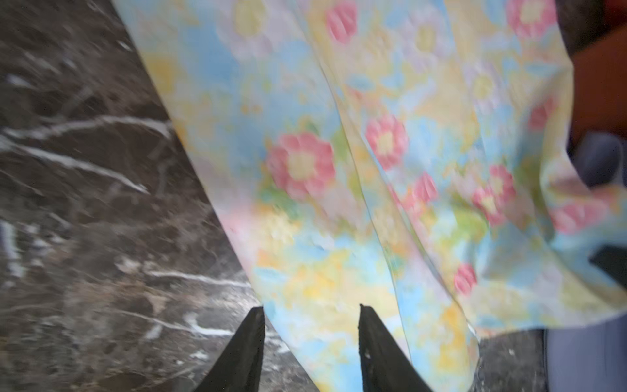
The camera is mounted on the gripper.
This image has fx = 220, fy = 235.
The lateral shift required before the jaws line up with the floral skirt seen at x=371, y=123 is 5.4 centimeters right.
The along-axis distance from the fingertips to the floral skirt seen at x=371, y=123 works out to 13.8 centimeters.
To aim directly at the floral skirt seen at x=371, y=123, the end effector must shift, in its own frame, up.
